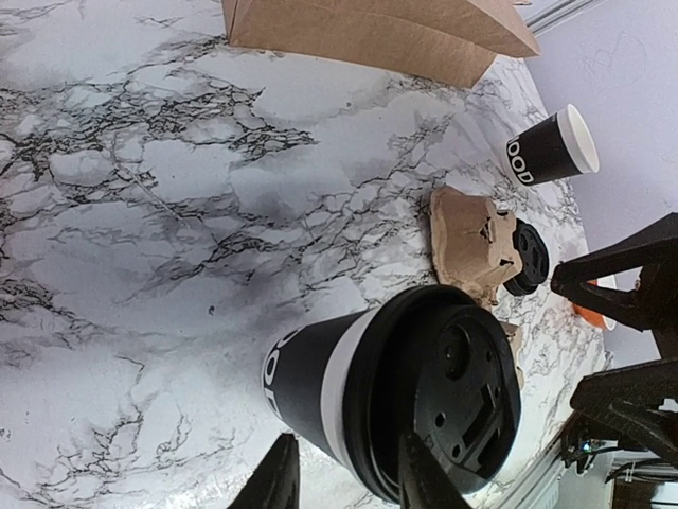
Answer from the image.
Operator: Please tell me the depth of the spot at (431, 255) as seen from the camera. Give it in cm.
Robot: 30.4 centimeters
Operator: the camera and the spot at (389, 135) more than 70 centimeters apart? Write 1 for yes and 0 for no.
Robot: 0
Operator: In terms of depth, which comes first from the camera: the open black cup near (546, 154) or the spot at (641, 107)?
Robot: the open black cup near (546, 154)
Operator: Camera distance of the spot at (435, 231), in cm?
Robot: 29.5 centimeters
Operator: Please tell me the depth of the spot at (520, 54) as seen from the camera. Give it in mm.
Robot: 325 millimeters
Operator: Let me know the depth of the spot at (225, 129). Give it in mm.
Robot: 218 millimeters
